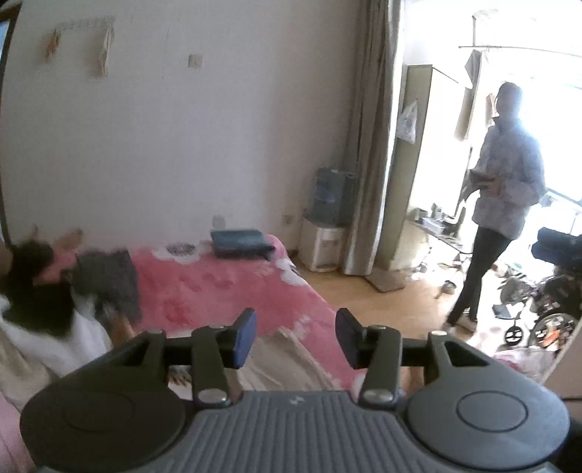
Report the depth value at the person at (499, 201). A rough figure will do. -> 50 in
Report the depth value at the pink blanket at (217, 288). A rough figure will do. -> 38 in
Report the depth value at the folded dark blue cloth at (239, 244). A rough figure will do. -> 47 in
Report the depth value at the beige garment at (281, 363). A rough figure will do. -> 25 in
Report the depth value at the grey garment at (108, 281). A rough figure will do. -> 25 in
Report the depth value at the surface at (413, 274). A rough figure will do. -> 91 in
